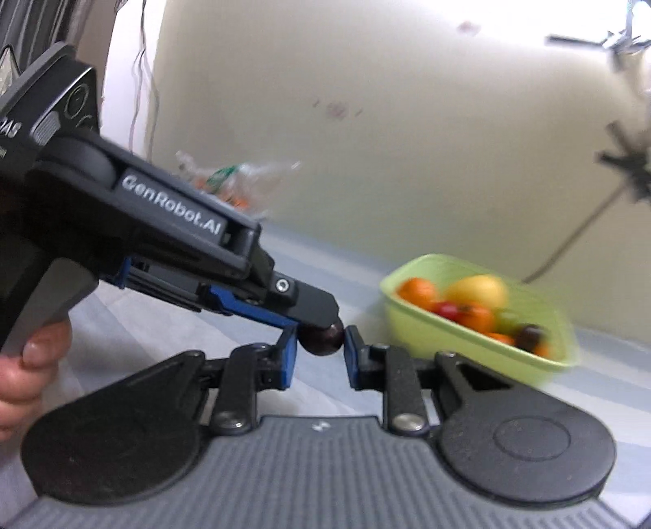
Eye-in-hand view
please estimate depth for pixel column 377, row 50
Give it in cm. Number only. 38.9
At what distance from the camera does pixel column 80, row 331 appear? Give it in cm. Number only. 19.5
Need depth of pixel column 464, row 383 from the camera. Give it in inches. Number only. 2.7
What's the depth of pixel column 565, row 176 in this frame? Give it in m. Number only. 0.310
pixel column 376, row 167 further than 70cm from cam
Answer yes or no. no
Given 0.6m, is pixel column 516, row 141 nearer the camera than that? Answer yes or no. yes
